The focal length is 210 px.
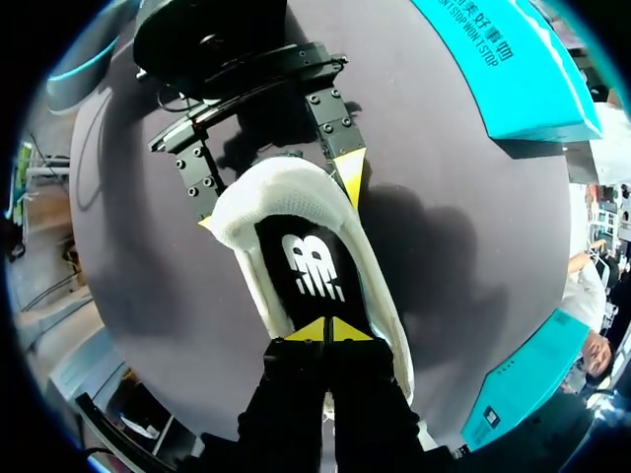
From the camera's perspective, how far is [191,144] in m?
0.095

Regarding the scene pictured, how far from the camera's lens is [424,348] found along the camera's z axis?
0.214m

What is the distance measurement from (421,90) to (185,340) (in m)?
0.390

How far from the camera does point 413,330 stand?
20.6 centimetres

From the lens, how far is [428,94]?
0.522 ft

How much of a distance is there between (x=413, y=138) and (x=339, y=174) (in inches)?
4.28

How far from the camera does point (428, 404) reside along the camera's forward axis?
9.72 inches

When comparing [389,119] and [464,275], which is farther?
[464,275]

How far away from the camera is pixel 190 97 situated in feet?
0.265

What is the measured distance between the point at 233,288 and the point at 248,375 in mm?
122

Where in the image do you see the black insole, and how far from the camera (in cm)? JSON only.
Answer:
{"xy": [313, 262], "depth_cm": 13.7}

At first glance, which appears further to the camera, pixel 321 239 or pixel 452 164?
pixel 452 164

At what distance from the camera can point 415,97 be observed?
159 mm

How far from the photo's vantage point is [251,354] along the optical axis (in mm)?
195

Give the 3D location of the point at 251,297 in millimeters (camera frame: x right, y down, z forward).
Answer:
(-73, 52, 183)

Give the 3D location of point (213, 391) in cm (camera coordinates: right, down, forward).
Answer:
(-16.6, 21.5, 20.5)

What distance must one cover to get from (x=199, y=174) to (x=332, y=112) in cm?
8.6

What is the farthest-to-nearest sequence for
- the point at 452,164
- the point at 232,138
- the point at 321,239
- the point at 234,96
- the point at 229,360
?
the point at 229,360, the point at 452,164, the point at 232,138, the point at 321,239, the point at 234,96
